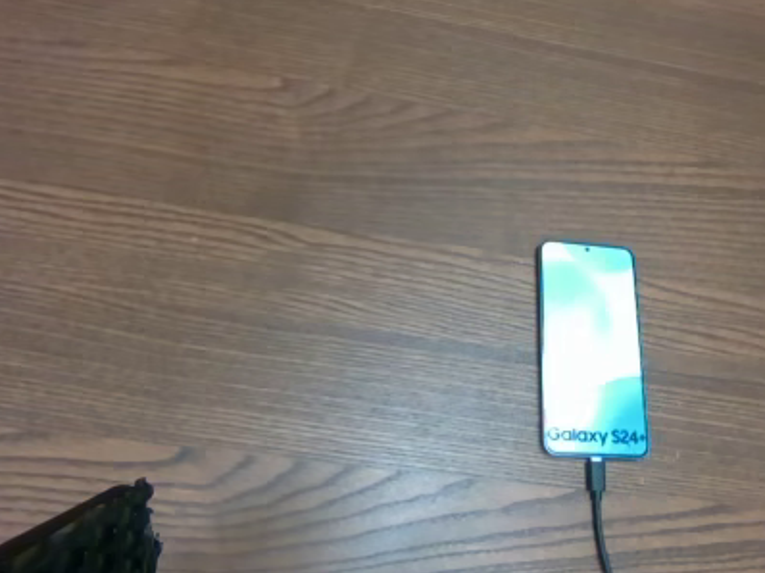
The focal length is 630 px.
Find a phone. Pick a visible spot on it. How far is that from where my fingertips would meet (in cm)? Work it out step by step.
Where the fingertips would meet: at (446, 522), depth ≈ 9.5 cm
Phone: at (594, 408), depth ≈ 43.6 cm
Ahead = object depth − fingertip depth = 43.6 − 9.5 = 34.1 cm
Right of the fingertips ≈ 10.0 cm
Down from the fingertips ≈ 4.1 cm
Distance = √(ahead² + right² + down²) = √(34.1² + 10.0² + 4.1²) = 35.8 cm
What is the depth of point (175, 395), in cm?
39.4
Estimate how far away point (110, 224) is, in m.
0.422
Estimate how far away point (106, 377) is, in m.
0.390
